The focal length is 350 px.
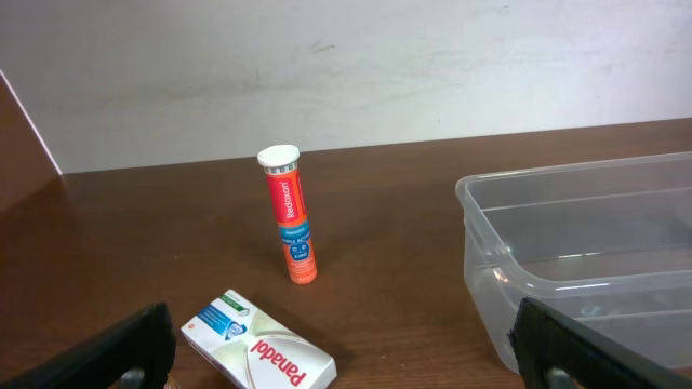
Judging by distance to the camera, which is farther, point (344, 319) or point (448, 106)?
point (448, 106)

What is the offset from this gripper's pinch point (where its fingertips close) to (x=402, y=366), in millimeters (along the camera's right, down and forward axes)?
(43, 94, 164)

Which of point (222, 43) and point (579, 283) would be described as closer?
point (579, 283)

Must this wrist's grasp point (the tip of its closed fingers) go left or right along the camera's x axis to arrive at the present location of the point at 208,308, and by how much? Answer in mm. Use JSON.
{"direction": "left", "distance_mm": 115}

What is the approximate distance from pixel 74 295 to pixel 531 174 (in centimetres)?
45.9

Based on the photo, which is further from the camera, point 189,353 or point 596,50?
point 596,50

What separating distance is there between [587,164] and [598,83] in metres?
0.379

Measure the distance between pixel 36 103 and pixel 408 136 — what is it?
63.7cm

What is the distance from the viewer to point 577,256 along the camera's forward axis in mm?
335

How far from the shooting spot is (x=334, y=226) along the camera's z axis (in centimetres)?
42.3

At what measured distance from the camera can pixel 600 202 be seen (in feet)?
1.000

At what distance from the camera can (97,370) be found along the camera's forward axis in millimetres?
67

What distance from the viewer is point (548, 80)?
0.564 meters

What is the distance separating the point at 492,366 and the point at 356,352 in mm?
101

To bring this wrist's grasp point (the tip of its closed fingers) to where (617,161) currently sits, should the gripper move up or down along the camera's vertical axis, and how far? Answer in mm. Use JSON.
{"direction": "up", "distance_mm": 62}

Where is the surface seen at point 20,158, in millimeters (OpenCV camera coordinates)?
(-546, -62, 581)

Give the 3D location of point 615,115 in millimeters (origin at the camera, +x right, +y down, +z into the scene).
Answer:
(458, -137, 590)

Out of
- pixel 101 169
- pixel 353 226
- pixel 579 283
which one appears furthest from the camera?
pixel 101 169

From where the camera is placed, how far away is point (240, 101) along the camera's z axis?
58.5cm

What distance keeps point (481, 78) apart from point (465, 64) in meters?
0.037

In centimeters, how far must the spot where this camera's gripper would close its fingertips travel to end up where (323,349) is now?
20.5

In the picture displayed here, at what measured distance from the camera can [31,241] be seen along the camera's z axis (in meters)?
0.459

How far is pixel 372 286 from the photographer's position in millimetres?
333

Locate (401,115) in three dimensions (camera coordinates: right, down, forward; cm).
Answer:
(9.4, -13.6, 59.4)

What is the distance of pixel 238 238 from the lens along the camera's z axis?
0.420 m

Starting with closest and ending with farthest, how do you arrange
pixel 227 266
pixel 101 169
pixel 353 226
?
pixel 227 266, pixel 353 226, pixel 101 169

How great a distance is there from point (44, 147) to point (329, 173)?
52.8cm
